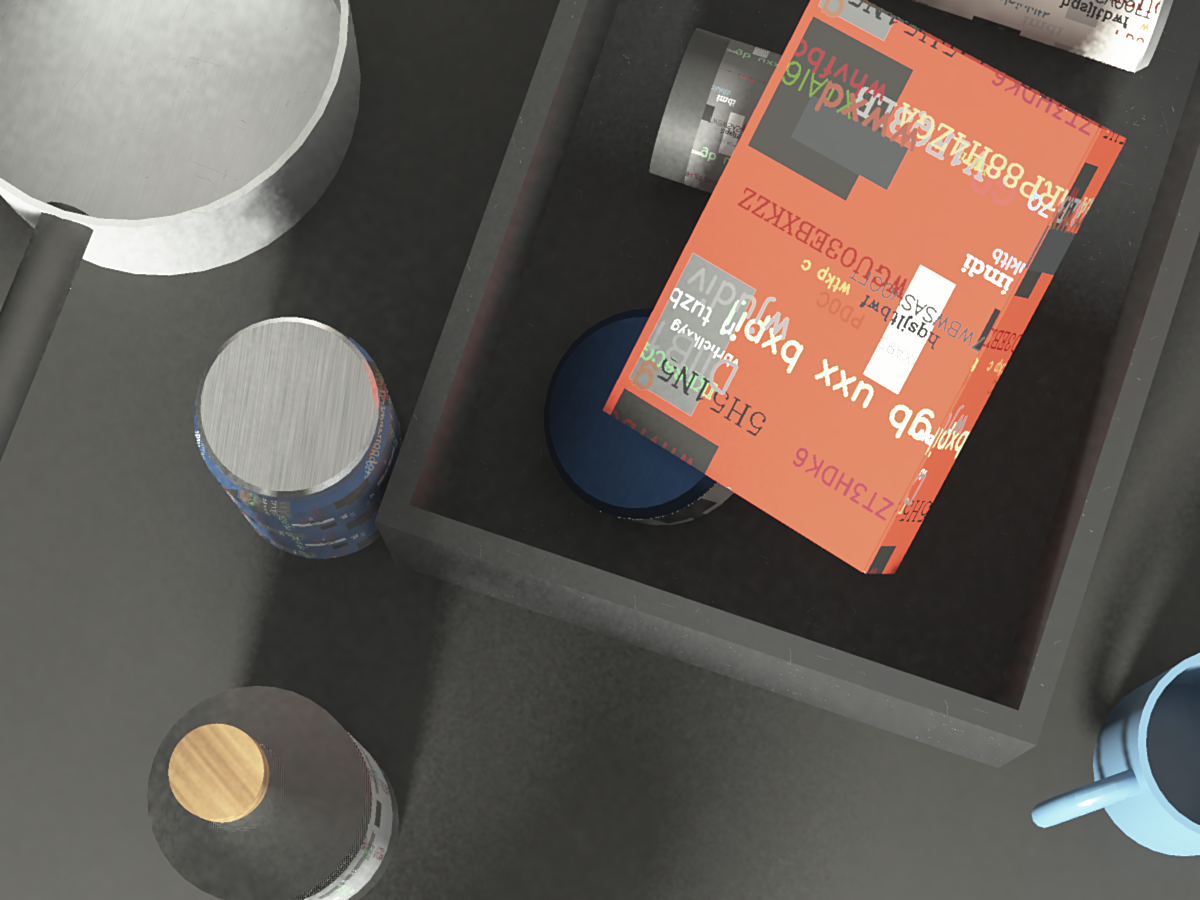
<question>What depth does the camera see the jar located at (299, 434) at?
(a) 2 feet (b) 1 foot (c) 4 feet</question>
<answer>c</answer>
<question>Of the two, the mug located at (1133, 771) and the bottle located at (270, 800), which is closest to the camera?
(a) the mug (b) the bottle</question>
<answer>b</answer>
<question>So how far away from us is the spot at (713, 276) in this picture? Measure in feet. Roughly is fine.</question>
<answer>4 feet</answer>
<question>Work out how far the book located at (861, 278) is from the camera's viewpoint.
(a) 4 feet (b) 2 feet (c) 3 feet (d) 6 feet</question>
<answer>a</answer>
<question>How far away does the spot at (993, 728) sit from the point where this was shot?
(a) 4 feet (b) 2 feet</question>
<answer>a</answer>
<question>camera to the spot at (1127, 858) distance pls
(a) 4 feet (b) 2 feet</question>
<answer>a</answer>
